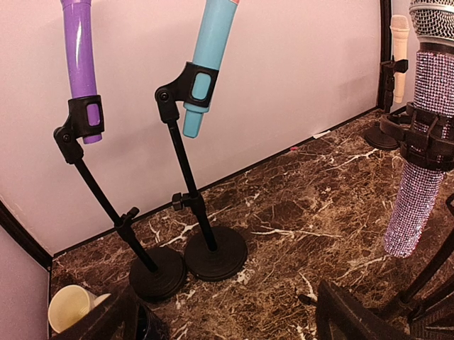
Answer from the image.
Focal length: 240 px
Prompt: State the lateral offset of the tripod stand at (158, 269) with respect to the gripper tips. (Unit: millimeters)
Response: Left: 114 mm

Prompt: Range to the tripod stand at (158, 269)? (Unit: millimeters)
Response: 397 mm

